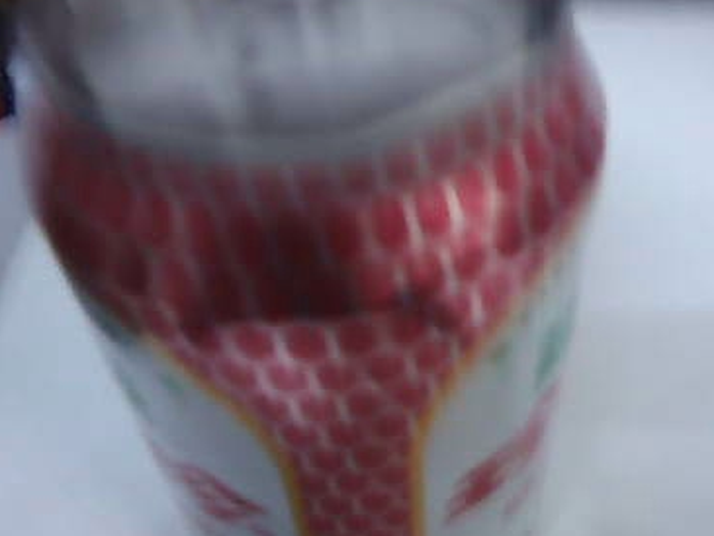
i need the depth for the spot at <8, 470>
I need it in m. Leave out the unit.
0.185
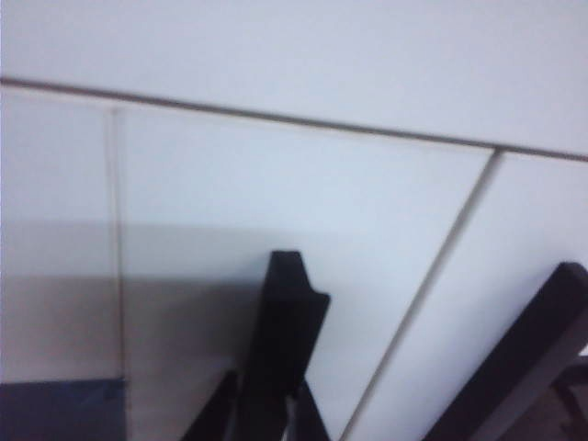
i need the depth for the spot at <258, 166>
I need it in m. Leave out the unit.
0.073
